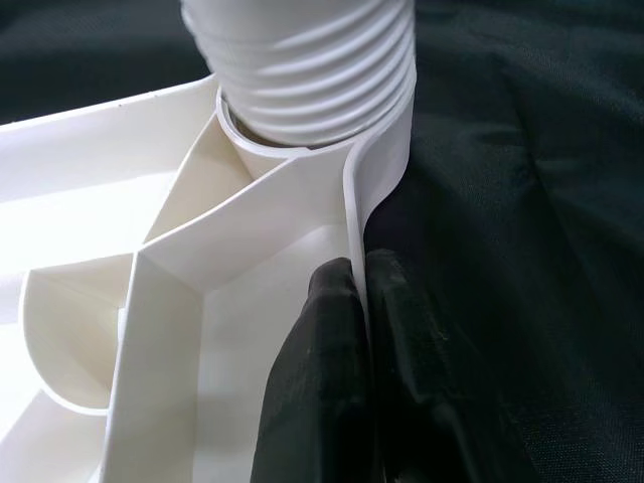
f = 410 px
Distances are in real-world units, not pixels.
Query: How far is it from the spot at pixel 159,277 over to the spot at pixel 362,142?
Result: 8.0 centimeters
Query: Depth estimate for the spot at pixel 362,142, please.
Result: 10.9 centimeters
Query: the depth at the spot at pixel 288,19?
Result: 7.8 centimeters
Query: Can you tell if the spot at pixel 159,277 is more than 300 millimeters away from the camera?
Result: no
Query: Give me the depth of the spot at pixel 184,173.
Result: 14.8 centimeters
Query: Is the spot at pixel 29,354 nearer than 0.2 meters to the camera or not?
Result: yes
